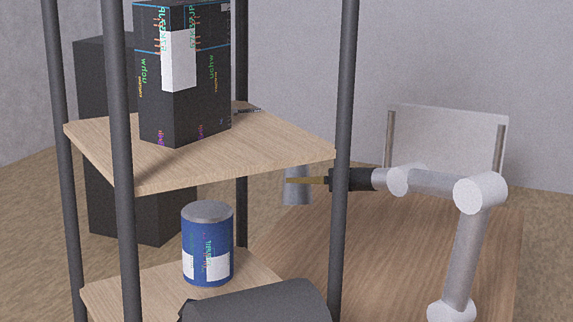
Tell me whether the can at (207,243) is closer to the camera than the cup at (297,190). Answer in JSON.
=> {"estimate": true}
depth from camera for the box at (182,69)
In m, please. Answer in JSON.
=> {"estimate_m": 0.725}
Along the viewing direction, how far away is point (171,85)? In m, please. Answer in JSON.
=> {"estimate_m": 0.718}
How far away from the viewer does the bolt at (245,110) sit? In m, please. Answer in JSON.
=> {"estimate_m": 0.885}
How much distance separates the camera from point (419,165)? In m, please. Answer in JSON.
=> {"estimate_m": 1.216}
Next: point (389,162) or point (242,137), which is closer to the camera? Answer in JSON.
=> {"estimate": "point (242,137)"}
Tell me the distance between the camera and point (342,180). In m, please. Answer in JSON.
=> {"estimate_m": 0.765}
How far is it from the can at (207,243) over to the box at (182,69)? In m, please. Answer in JSON.
=> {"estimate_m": 0.273}
